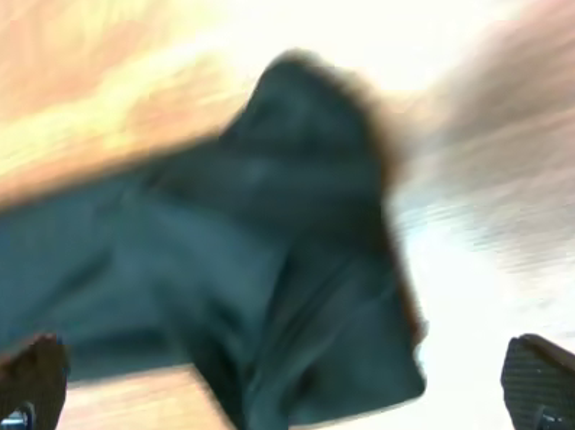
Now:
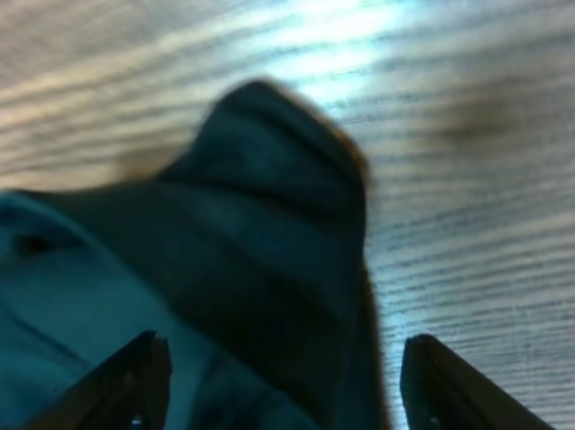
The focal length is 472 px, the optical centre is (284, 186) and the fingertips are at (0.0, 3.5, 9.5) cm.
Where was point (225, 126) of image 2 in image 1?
[267, 90]
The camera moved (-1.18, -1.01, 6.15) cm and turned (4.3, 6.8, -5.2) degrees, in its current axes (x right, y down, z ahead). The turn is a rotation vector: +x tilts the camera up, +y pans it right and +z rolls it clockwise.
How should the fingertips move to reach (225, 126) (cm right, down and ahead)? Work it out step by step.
Match in image 1: (267, 90)
Lens distortion: small
Corrected for the turn = (267, 90) rotated by (-4.3, -6.8, 5.2) degrees = (218, 122)
Disparity in x = 218 - 225 = -7 px, too small to triangulate
Estimated depth ≈ 14.0 cm
Right of the camera = (x - centre x) · depth / focal length = (225 - 284) · 14.0 / 472 = -1.8 cm
Down from the camera = (y - centre y) · depth / focal length = (126 - 186) · 14.0 / 472 = -1.8 cm
From the fingertips = (right, down, depth) - fingertips = (-1.8, -1.8, 14.0) - (0.0, 3.5, 9.5) = (-1.8, -5.3, 4.5) cm
Between the fingers? no
